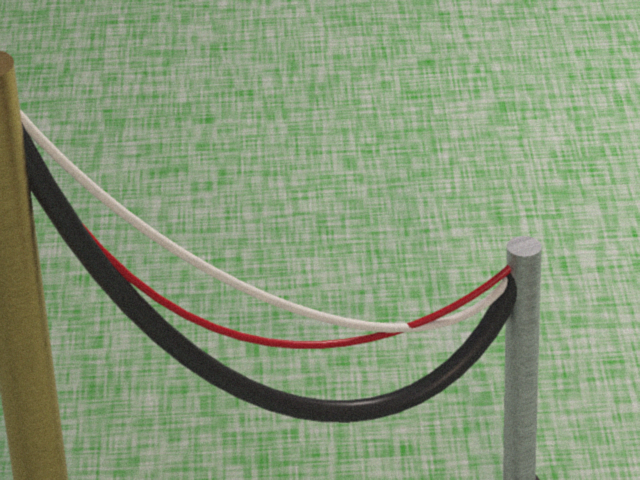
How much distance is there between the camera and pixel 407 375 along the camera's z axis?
1493 mm

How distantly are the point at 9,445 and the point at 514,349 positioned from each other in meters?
0.294

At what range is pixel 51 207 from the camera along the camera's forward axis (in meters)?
1.091

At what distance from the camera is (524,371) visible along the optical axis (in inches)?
50.62

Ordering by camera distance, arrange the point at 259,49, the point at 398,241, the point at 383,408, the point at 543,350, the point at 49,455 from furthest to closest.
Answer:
the point at 259,49, the point at 398,241, the point at 543,350, the point at 383,408, the point at 49,455

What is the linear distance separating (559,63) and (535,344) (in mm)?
568

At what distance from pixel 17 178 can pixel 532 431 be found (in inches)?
15.32

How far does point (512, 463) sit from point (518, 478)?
0.011 m

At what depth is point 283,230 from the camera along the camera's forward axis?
64.25 inches

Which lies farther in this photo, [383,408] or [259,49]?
[259,49]

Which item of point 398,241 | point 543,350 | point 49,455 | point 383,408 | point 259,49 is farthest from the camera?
point 259,49

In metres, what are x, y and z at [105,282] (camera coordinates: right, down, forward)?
(-0.106, 0.021, 1.128)

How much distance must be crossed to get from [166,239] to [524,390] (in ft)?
0.863

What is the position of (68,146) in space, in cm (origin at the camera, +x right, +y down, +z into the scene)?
(-19.1, -7.1, 173.2)

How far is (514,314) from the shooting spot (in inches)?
49.77

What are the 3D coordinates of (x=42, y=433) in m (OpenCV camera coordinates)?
(-0.140, 0.098, 1.151)

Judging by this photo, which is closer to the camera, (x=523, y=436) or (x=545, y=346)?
(x=523, y=436)

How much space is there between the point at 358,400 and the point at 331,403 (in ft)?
0.060

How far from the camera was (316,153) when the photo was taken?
5.618 feet

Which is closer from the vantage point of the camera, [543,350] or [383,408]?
[383,408]

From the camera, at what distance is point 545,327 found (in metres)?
1.529

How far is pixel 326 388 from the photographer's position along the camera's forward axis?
1485mm

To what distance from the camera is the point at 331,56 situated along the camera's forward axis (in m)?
1.827
